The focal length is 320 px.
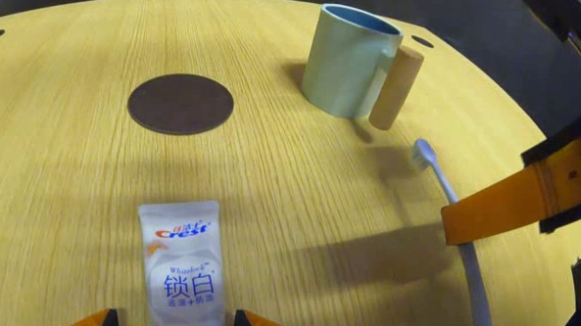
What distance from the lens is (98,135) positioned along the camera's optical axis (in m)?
0.21

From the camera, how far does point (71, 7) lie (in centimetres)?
40.4

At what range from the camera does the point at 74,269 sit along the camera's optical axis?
135mm

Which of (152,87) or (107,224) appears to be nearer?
(107,224)

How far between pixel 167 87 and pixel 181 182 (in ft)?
0.41

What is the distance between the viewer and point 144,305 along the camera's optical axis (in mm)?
136

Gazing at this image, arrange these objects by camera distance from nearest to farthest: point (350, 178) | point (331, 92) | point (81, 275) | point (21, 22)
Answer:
point (81, 275) < point (350, 178) < point (331, 92) < point (21, 22)

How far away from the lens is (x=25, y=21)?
35.0cm

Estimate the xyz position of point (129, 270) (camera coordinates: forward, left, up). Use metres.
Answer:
(0.147, 0.085, -0.069)

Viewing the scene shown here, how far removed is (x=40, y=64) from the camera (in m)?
0.27

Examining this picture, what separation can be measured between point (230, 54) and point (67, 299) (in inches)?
12.71

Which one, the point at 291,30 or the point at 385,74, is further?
the point at 291,30

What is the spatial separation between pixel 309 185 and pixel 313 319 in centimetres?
10.4

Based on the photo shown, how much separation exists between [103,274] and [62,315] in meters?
0.04

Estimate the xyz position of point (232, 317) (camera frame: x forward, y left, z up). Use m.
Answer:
(0.146, 0.025, -0.093)

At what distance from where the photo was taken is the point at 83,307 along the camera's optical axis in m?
0.12

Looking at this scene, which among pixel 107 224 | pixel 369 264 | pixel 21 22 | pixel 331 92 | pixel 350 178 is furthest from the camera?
pixel 21 22

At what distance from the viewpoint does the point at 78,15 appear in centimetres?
38.0

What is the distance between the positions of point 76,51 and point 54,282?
12.60 inches

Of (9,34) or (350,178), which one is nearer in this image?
(350,178)

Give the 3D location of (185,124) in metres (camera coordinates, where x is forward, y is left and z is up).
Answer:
(0.237, 0.082, 0.035)

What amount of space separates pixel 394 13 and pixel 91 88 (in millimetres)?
722

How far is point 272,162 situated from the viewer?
233mm
